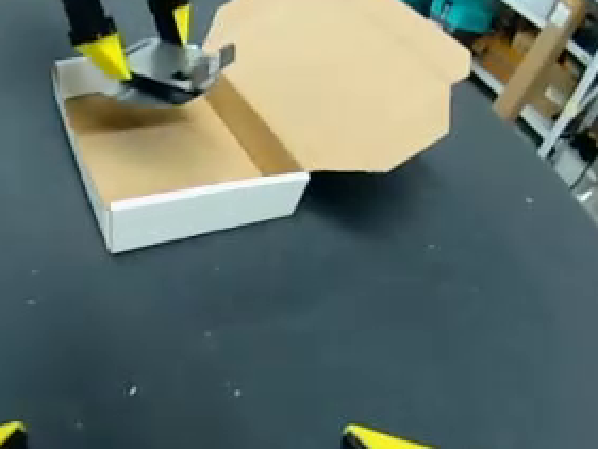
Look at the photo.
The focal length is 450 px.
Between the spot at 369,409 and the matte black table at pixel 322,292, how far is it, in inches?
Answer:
3 in
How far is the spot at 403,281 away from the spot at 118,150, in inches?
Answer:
10 in
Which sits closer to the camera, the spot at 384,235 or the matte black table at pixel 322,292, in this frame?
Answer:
the matte black table at pixel 322,292
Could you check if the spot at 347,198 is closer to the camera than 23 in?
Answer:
yep
